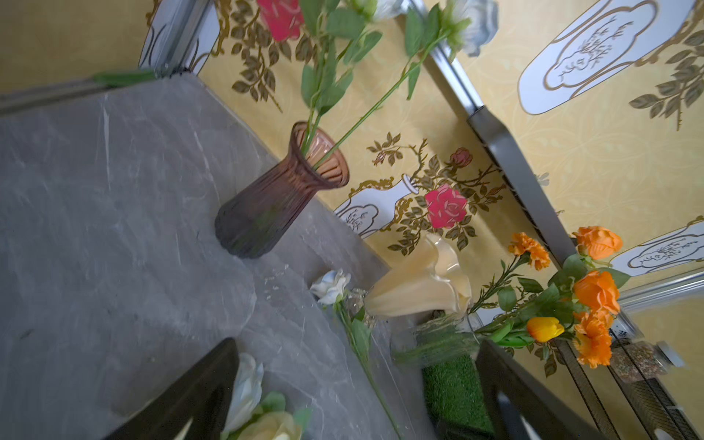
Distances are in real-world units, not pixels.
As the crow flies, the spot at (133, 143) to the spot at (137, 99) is 91 millimetres.
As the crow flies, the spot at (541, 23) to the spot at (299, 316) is 632 millimetres.
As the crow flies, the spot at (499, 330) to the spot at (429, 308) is 125 millimetres.
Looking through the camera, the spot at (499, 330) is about 427 millimetres away.
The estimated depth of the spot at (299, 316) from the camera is 430 millimetres.
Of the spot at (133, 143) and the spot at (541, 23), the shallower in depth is the spot at (133, 143).
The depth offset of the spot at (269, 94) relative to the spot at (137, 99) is 143 millimetres.
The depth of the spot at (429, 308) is 432 millimetres.
